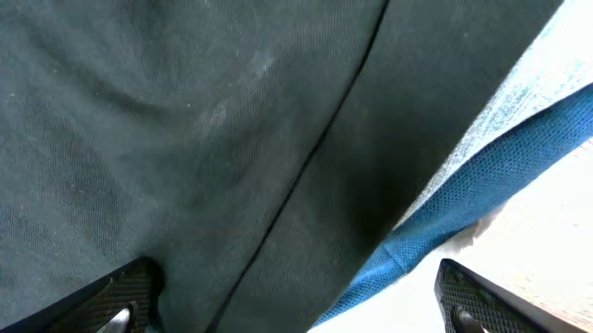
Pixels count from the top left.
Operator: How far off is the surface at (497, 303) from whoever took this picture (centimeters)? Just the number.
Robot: 6.8
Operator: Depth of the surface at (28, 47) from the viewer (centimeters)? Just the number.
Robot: 7.3
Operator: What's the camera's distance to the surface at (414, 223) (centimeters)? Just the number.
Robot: 9.8
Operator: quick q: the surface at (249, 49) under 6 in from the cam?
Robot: yes
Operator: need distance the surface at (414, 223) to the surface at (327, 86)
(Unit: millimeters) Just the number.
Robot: 56
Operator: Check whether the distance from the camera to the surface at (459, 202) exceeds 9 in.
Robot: no
